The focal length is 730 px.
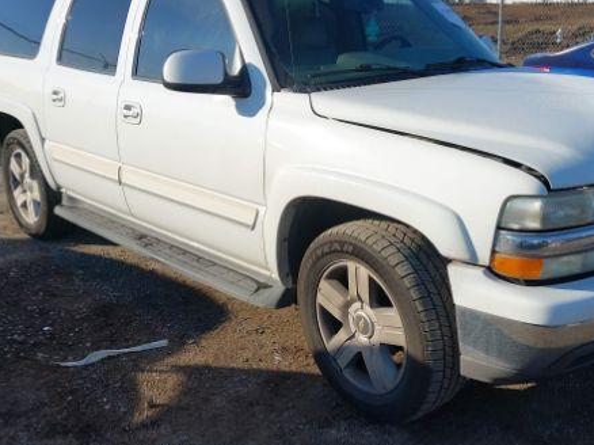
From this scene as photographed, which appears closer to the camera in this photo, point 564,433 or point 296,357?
point 564,433

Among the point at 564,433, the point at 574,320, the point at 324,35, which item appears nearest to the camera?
the point at 574,320

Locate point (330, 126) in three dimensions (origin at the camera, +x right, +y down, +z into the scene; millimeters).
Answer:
(138, -397, 3033)

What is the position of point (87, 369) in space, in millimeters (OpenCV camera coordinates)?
(-1046, 737, 3755)

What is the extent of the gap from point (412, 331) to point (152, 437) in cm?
122

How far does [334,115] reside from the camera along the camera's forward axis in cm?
306

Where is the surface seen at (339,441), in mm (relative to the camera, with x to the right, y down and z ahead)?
(180, 916, 3068)

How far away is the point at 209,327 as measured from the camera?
4.16 meters

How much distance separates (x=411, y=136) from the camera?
2806 mm

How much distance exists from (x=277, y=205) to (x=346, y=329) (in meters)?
0.62

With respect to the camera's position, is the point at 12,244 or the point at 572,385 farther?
the point at 12,244

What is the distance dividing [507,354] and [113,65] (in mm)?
2819

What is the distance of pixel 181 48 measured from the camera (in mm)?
3812

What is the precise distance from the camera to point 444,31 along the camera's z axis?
163 inches

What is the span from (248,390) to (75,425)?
0.78 meters

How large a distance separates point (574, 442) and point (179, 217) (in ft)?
7.33

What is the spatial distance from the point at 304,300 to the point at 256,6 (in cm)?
143

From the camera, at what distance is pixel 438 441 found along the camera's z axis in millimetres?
3035

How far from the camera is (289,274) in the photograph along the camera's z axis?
345 cm

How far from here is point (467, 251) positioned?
8.42 feet

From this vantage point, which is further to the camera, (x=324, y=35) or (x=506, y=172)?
(x=324, y=35)

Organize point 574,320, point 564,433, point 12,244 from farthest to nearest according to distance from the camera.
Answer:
point 12,244, point 564,433, point 574,320

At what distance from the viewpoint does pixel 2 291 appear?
4.78 m
